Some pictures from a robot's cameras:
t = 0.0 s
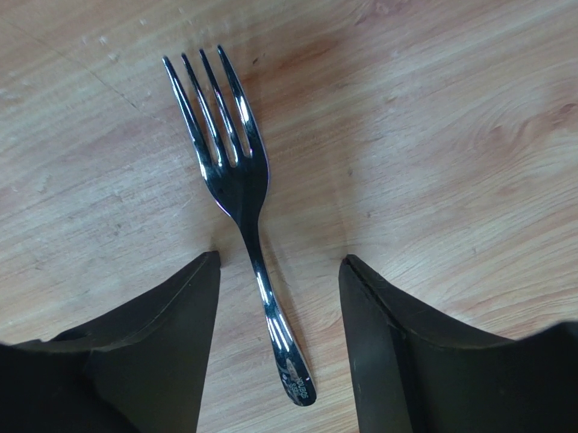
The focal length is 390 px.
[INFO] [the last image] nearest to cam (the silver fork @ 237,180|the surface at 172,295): The surface at 172,295
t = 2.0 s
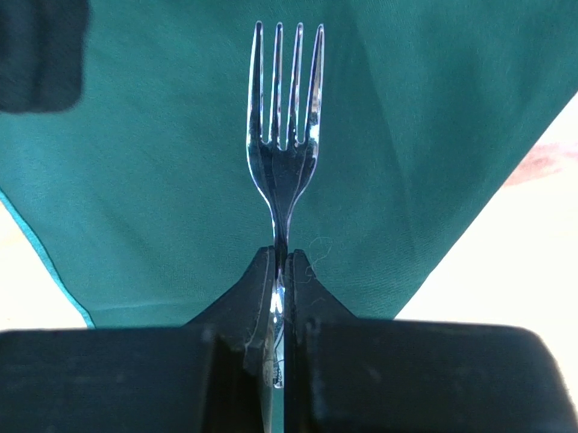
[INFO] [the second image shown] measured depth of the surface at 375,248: 18 centimeters
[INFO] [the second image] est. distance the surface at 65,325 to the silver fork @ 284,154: 25 centimeters
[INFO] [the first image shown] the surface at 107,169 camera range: 13 centimeters
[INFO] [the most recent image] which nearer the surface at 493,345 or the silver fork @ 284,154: The surface at 493,345
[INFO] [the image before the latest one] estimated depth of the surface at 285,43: 12 centimeters
